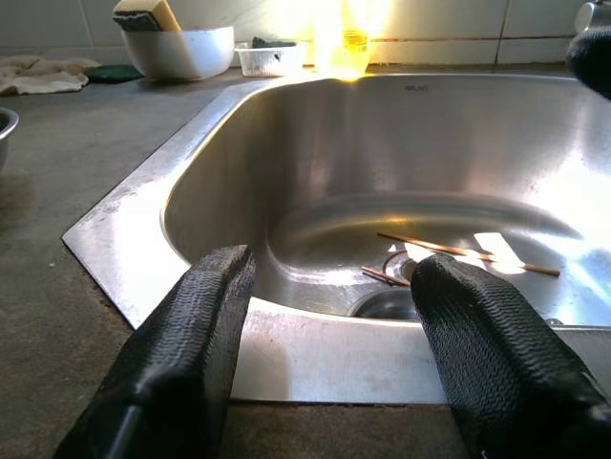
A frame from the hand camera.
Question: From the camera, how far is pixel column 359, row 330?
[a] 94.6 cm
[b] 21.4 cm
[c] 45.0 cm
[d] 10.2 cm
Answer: [d] 10.2 cm

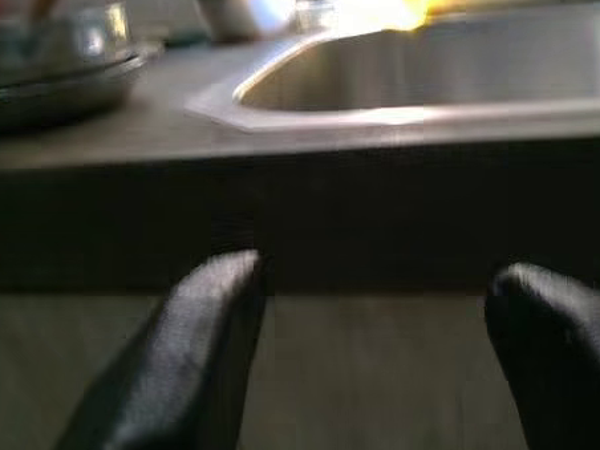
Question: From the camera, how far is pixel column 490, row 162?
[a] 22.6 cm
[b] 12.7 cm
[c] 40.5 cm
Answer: [a] 22.6 cm

